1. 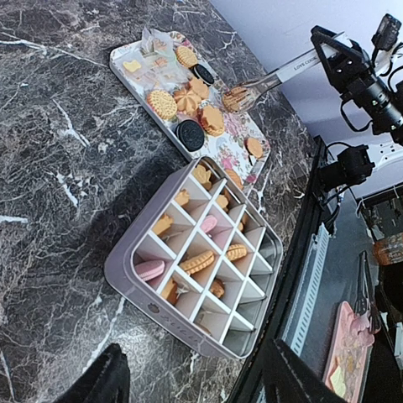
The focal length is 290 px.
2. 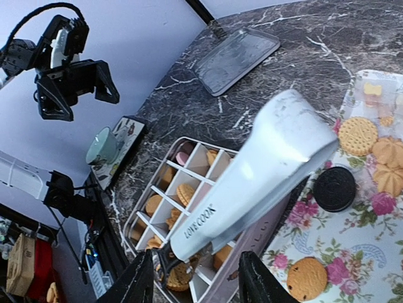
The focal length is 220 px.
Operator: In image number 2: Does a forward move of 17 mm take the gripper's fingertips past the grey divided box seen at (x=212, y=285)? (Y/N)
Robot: N
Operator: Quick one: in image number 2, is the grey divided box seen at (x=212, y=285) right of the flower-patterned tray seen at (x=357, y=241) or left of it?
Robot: left
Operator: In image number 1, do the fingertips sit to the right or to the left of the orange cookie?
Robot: left
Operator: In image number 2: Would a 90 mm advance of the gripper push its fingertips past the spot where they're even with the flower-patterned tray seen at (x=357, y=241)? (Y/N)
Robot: Y
